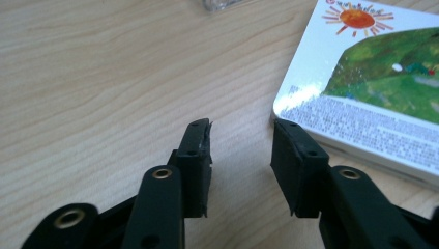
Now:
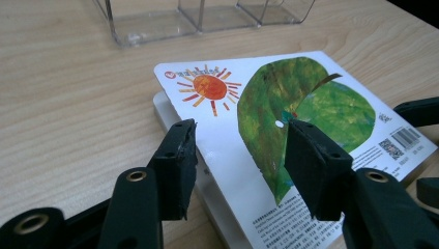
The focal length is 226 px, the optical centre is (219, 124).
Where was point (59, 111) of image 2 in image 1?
[171, 82]
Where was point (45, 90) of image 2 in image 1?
[153, 64]
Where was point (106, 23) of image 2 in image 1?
out of view
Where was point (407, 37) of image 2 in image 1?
out of view
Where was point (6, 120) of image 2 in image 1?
[131, 95]
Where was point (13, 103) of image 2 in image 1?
[131, 78]
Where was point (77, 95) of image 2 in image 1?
[182, 65]
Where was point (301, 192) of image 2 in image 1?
on the gripper
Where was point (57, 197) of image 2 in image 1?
hidden
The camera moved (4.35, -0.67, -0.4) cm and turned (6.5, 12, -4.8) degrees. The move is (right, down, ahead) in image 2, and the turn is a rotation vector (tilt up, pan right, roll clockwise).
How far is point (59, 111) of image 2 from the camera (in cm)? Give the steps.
In image 1: (171, 82)
Lens distortion: small
Corrected for the turn = (171, 82) rotated by (-6.5, -12, 4.8) degrees = (123, 100)
Parallax in x = 123 - 59 = 64 px
Pixels from centre = 123 - 219 = -96 px
Depth = (focal length × move right - pixels from centre × move ahead) / parallax = (226 × 4.35 - (-96) × (-0.4)) / 64 = (983.1 - 38.4) / 64 = 944.7 / 64 = 14.8 cm
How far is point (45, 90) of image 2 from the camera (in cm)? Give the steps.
In image 1: (153, 64)
Lens distortion: small
Corrected for the turn = (153, 64) rotated by (-6.5, -12, 4.8) degrees = (105, 79)
Parallax in x = 105 - 45 = 60 px
Pixels from centre = 105 - 219 = -114 px
Depth = (focal length × move right - pixels from centre × move ahead) / parallax = (226 × 4.35 - (-114) × (-0.4)) / 60 = (983.1 - 45.6) / 60 = 937.5 / 60 = 15.6 cm
